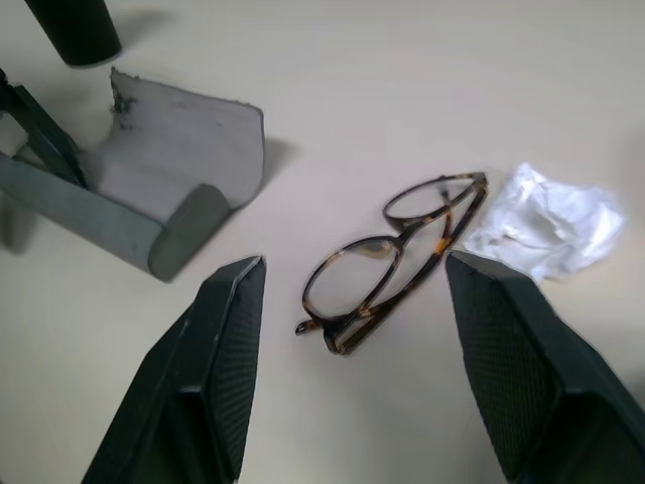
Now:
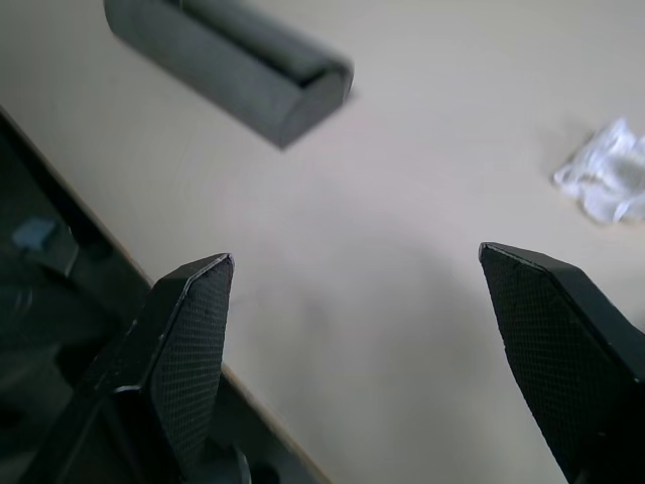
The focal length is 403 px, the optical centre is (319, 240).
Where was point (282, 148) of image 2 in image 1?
[166, 279]
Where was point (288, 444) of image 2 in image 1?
out of view
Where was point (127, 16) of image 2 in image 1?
[3, 180]
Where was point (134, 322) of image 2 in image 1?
on the gripper
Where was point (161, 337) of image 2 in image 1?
on the gripper
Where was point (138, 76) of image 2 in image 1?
[25, 234]
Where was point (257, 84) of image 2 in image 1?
[118, 227]
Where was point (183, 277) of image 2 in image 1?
on the gripper
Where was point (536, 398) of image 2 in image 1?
on the gripper
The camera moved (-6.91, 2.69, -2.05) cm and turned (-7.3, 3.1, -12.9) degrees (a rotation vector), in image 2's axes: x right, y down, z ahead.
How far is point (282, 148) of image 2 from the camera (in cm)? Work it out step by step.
Match in image 1: (166, 279)
Lens distortion: small
With the camera's turn undone = (166, 279) rotated by (7.3, -3.1, 12.9) degrees = (141, 190)
Disparity in x = 141 - 282 = -141 px
Pixels from centre = 141 - 319 = -178 px
Depth = (focal length · move right - pixels from centre · move ahead) / disparity = (403 · (-6.91) - (-178) · (-2.05)) / (-141) = (-2784.73 - 364.9) / (-141) = -3149.63 / (-141) = 22.3 cm
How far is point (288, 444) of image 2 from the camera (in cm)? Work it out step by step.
Match in image 1: out of view, so can't triangulate
Depth ≈ 14.4 cm
